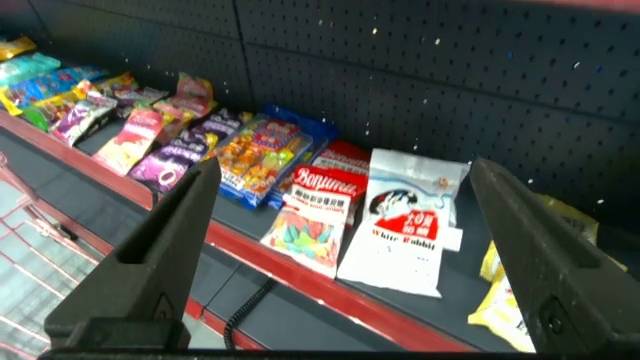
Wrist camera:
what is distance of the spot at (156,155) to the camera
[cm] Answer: Maybe 64.8 centimetres.
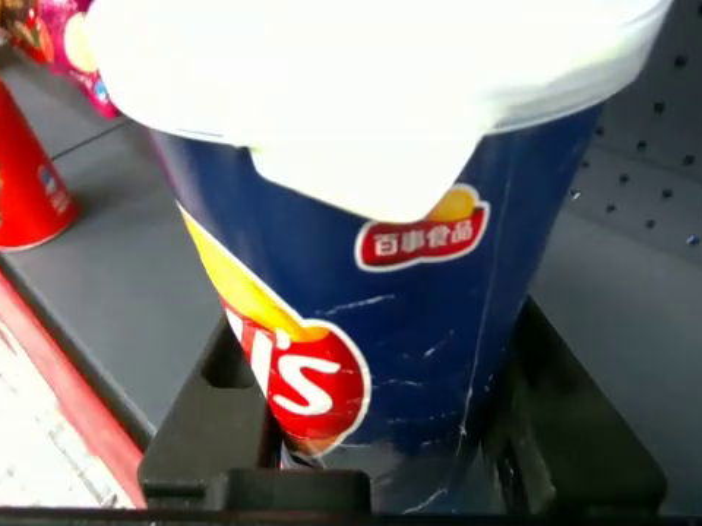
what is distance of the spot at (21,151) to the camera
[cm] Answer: Maybe 29.9 centimetres.
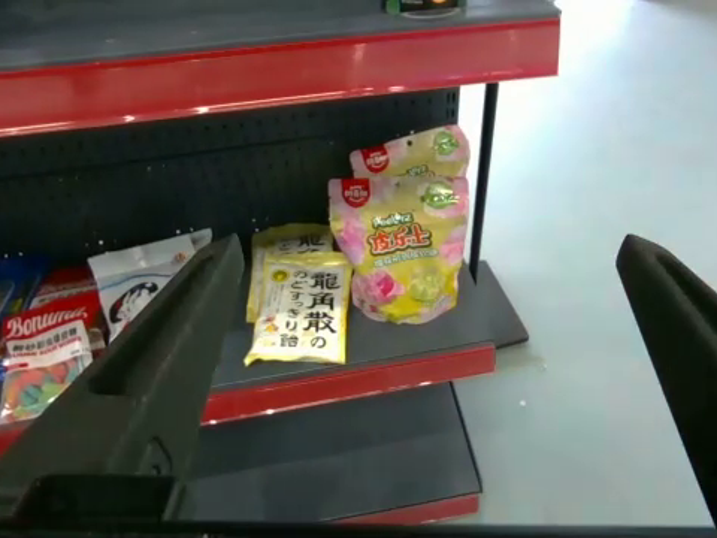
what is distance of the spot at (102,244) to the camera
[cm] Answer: Maybe 81.0 centimetres.
